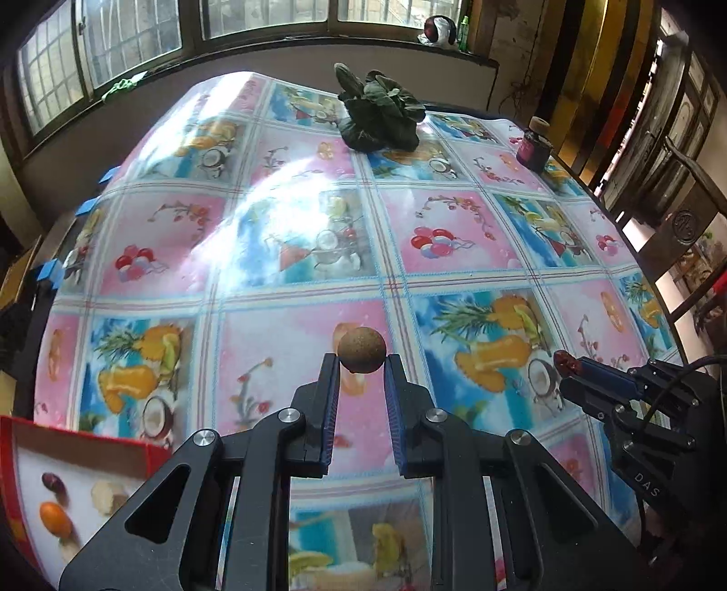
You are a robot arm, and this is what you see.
Prompt: Is the fruit-print tablecloth at pixel 455,255 set back farther from the camera than the single round brown fruit at pixel 362,350? Reply YES or NO.
Response: YES.

Prompt: Compute the depth of the surface at 396,222 in camera coordinates. No need to be exact.
Response: Somewhere near 27 centimeters.

Prompt: Which is the more faraway one, the surface at 126,259 or the surface at 571,433?
Response: My answer is the surface at 126,259.

Prompt: Estimate how far the single round brown fruit at pixel 362,350 lies from the surface at 188,327 in the physical scene. No need to be exact.
Response: approx 16 centimeters

